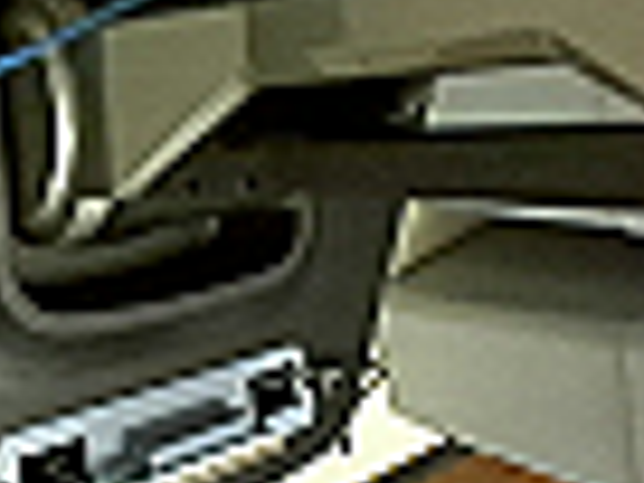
Of pixel (478, 430) and pixel (146, 411), the one with the larger depth is pixel (478, 430).
Along the depth axis, pixel (345, 421) lies beyond pixel (269, 4) by 30 cm.
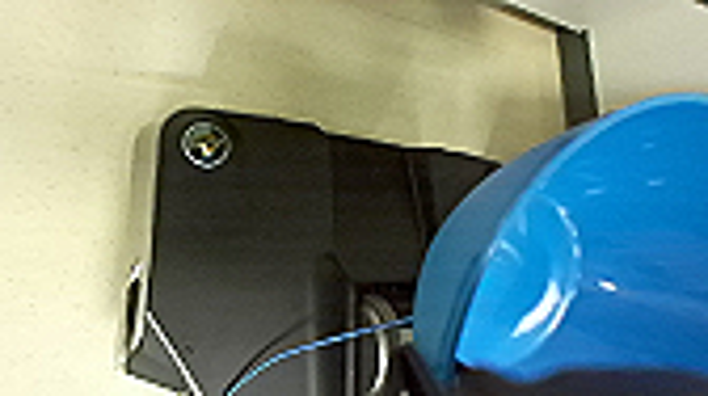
Of pixel (18, 216) and pixel (549, 27), the one with the larger depth is pixel (549, 27).
Along the depth axis, pixel (490, 103) lies beyond pixel (360, 128) by 25 cm.
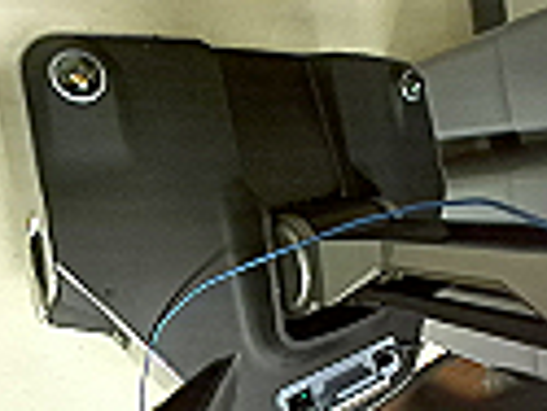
Of pixel (422, 41) and pixel (422, 163), the one with the larger depth is pixel (422, 41).
Along the depth axis, pixel (387, 107) lies beyond pixel (185, 312) by 22 cm.
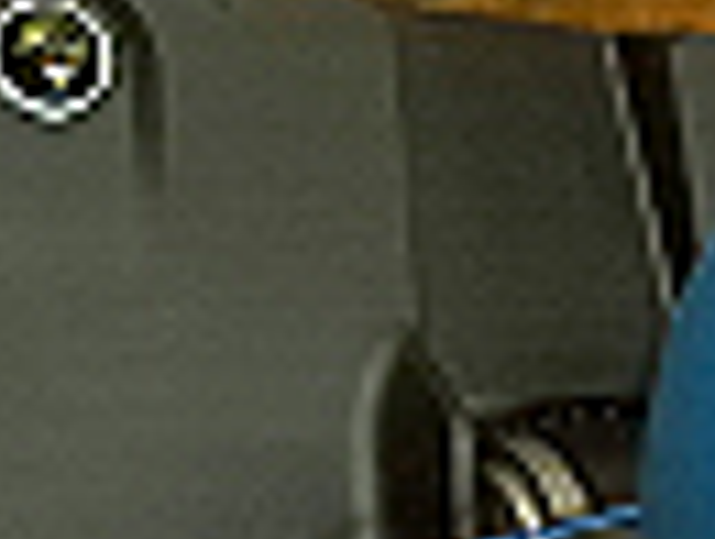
Of pixel (687, 16) and pixel (665, 280), the one with the larger depth is pixel (687, 16).
